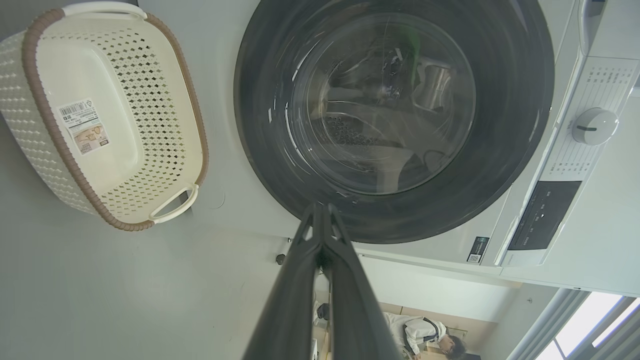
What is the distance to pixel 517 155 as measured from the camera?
359 millimetres

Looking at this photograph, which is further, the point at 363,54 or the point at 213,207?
the point at 213,207

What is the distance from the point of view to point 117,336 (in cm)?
45.8

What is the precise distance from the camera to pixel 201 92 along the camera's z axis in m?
0.452

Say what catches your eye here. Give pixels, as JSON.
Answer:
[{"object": "person", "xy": [420, 332]}]

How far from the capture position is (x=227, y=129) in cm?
47.4

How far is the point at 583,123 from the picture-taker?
340 mm

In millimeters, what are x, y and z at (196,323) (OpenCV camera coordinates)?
(-357, 436, 705)

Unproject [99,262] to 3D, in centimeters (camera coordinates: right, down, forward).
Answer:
(-38.7, 15.5, 41.8)

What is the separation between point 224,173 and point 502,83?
1.682 feet

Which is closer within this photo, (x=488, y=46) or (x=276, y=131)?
(x=488, y=46)

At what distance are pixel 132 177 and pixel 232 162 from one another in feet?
0.594

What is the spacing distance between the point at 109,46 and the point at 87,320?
1.506 ft

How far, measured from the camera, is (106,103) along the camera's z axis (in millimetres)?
398

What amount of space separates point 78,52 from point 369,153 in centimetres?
49.2

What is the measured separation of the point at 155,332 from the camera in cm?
55.1

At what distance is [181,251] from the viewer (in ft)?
2.039
